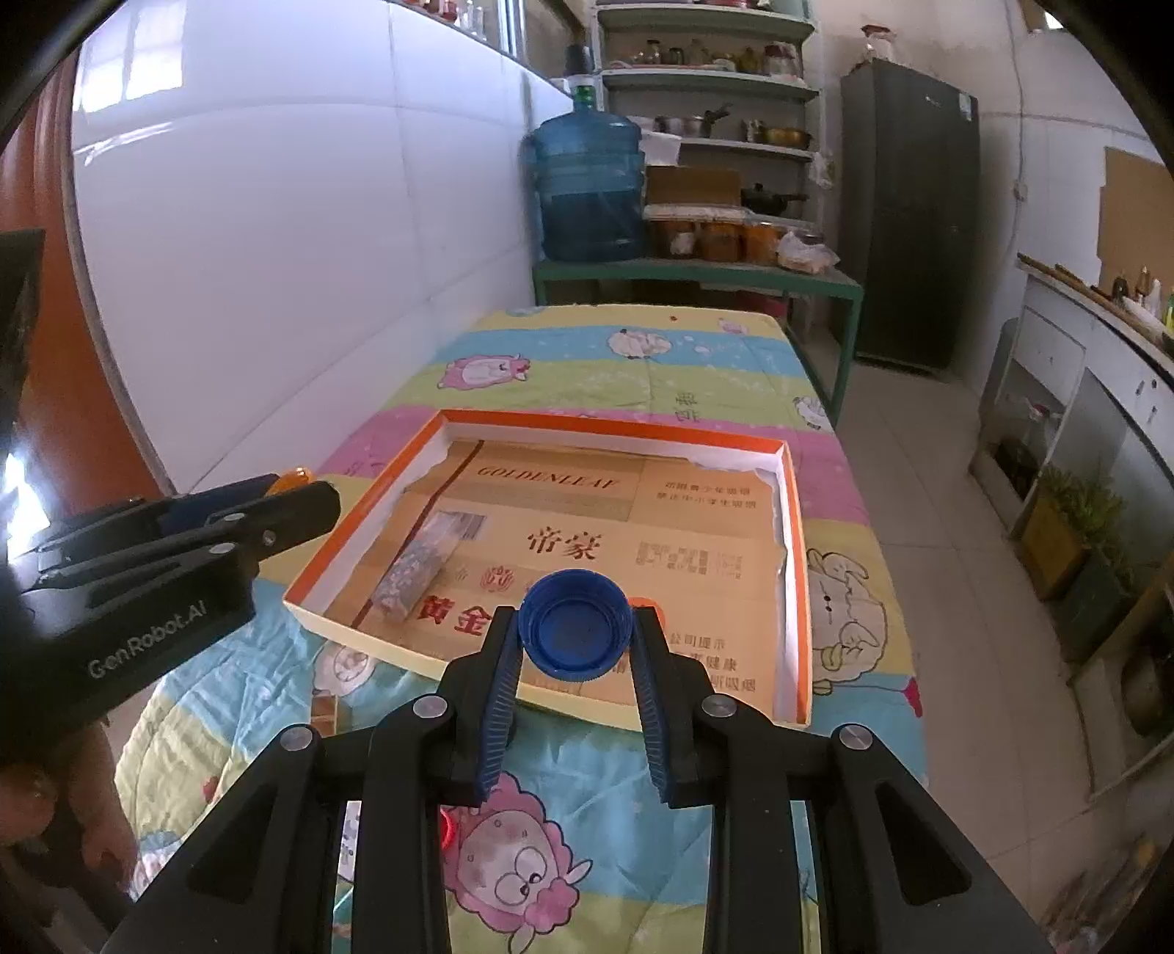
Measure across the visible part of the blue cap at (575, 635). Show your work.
Physical size ≈ 3.0 cm
Opposite edges: (575, 569), (575, 682)
Apparent size = 682 - 569 = 113 px
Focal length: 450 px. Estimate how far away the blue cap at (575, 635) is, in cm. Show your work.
Depth = focal length · physical size / apparent size = 450 · 3.0 / 113 = 11.9 cm
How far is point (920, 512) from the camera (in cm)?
100.9
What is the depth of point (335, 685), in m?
0.224
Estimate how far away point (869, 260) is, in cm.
142.0
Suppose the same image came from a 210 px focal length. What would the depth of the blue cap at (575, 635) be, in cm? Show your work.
Depth = focal length · physical size / apparent size = 210 · 3.0 / 113 = 5.6 cm
